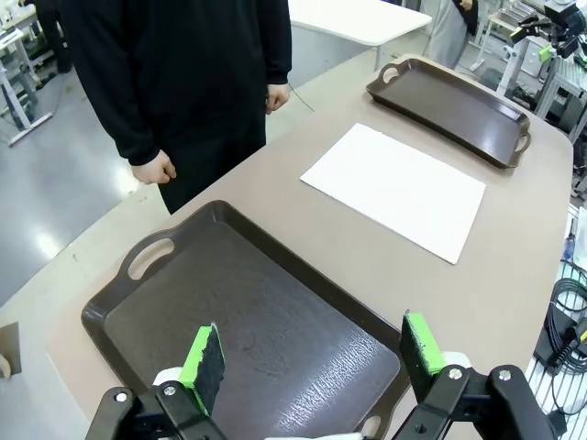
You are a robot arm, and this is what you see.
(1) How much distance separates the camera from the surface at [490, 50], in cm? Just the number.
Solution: 321.6
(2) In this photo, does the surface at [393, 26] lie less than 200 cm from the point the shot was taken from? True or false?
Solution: True
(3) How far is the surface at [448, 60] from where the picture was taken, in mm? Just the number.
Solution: 2479
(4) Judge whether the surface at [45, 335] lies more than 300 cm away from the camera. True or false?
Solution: False
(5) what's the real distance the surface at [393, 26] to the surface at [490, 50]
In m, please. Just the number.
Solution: 3.306
